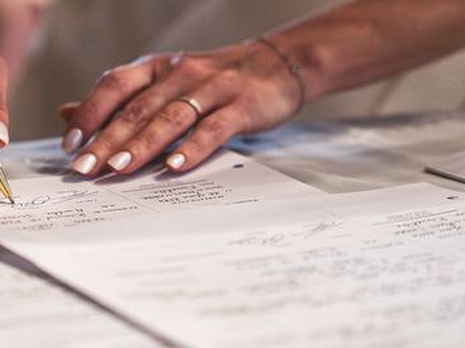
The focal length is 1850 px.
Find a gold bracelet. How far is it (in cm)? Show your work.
Pixel: (289, 65)
Opposite edges: (264, 37), (304, 101)
Size in the image = sqrt((304 - 264)^2 + (101 - 37)^2) = 75 px
Real size: about 3.7 cm
Depth = focal length * real size / size in the image = 1850 * 3.7 / 75 = 91.3 cm
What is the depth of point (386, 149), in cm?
87.7
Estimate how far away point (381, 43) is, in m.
0.937
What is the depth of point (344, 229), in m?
0.732
